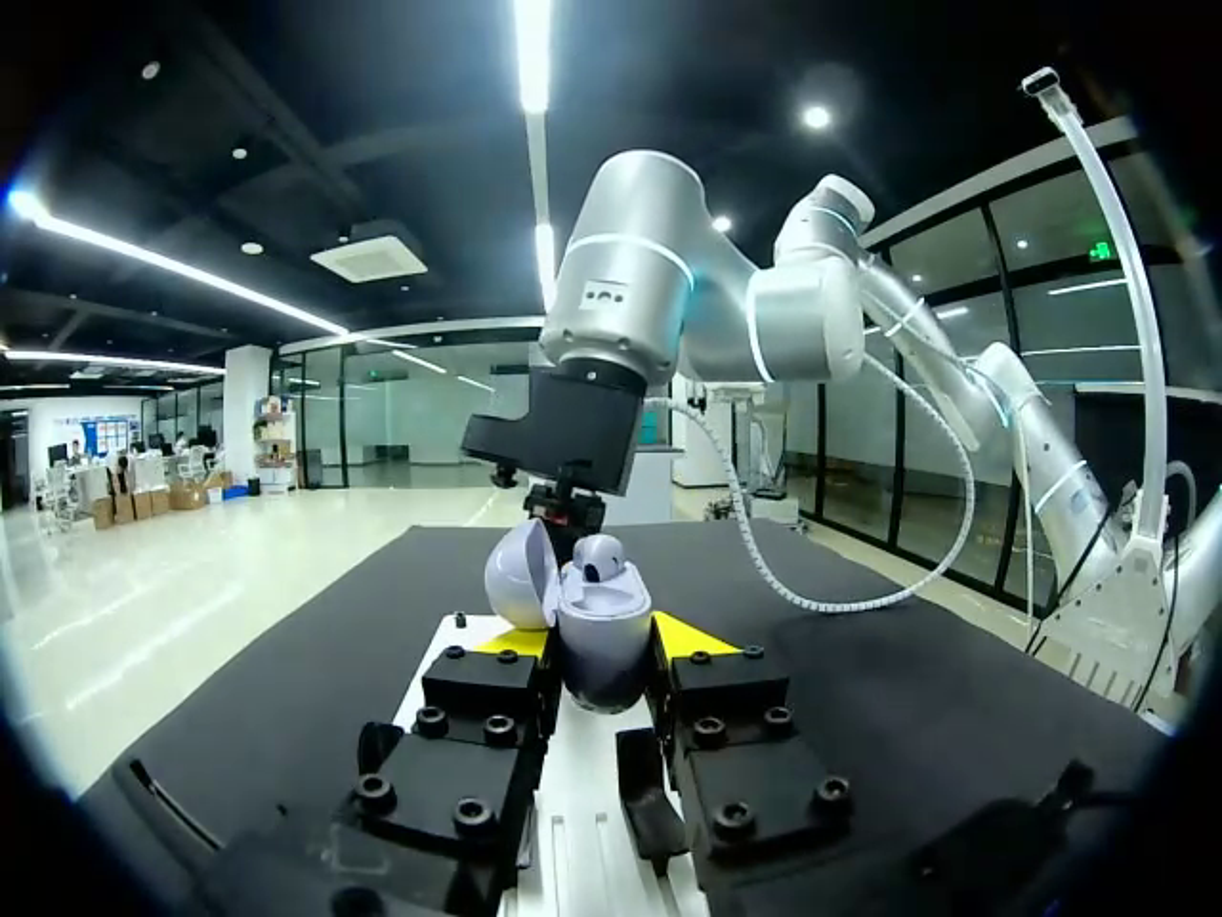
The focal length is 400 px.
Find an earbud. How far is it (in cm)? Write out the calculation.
Position in the image: (600, 553)
Opposite edges: (573, 557), (625, 557)
Size in pixels = 625 - 573 = 52 px
Actual size: about 1.6 cm
Depth = focal length * actual size / size in pixels = 400 * 1.6 / 52 = 12.3 cm
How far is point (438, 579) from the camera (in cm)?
43.9
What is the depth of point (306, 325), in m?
4.193
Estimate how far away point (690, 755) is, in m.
0.065
